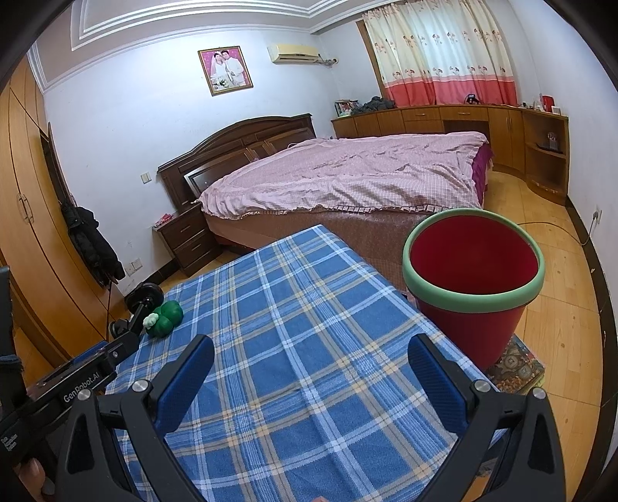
[request] Distance from the blue plaid tablecloth at pixel [309, 348] to the spot at [215, 129]? Measure in cm.
[reply] 253.9 cm.
[request] Quick sanity check: the blue plaid tablecloth at pixel [309, 348] more than 50 cm out from the camera? Reply YES or NO.
[reply] NO.
[request] The spot at [365, 101] is less than 100 cm from camera, true? Reply YES or NO.
[reply] NO.
[request] Is the distance from the camera to the spot at [145, 215] smaller than the distance from the camera to the spot at [272, 301]? Reply YES or NO.
[reply] NO.
[request] What distance separates the spot at [472, 259] from the camera? Measure in cm.
[reply] 39.7 cm.
[request] camera to the spot at [300, 121] distance pls
Measure in cm.
[reply] 269.0 cm.
